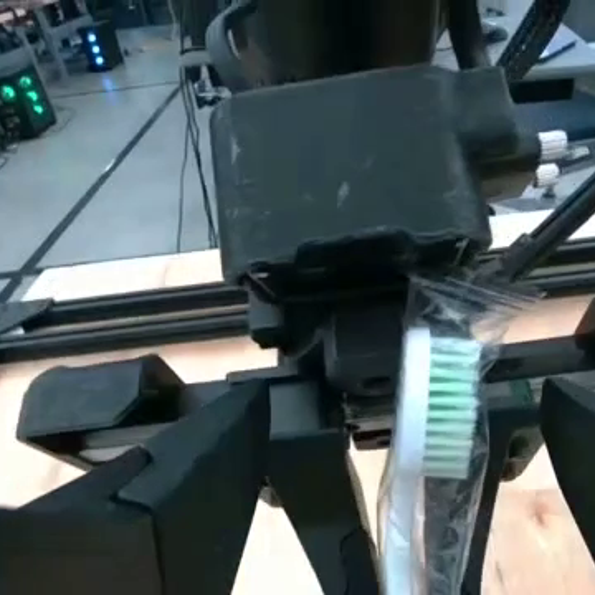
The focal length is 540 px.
How big is the sideways gap from the hand to the wrapped toothbrush near (437, 433), and which way?
=> Right by 0.6cm
